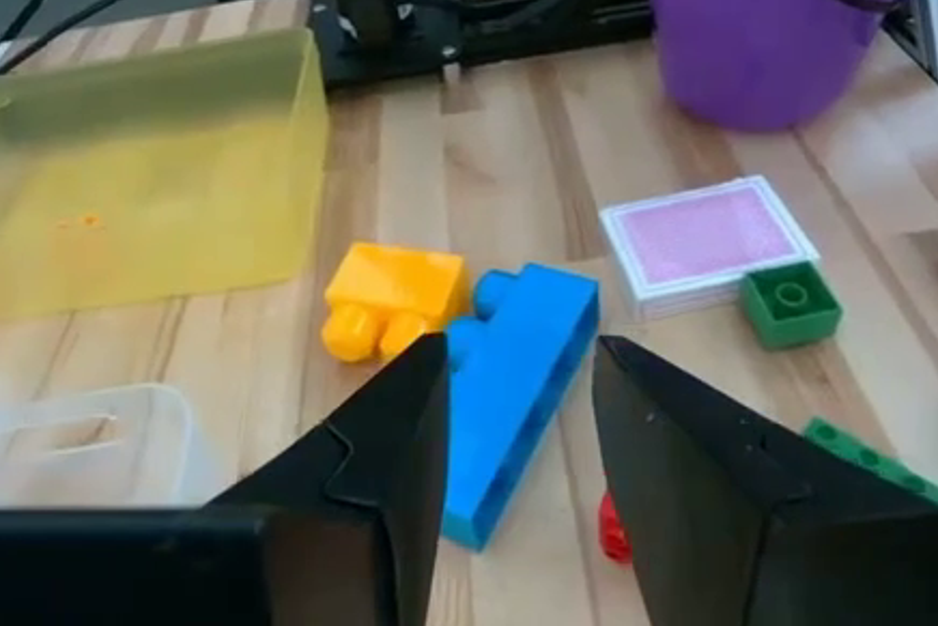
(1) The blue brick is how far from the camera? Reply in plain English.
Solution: The blue brick sits about 29.4 cm away.
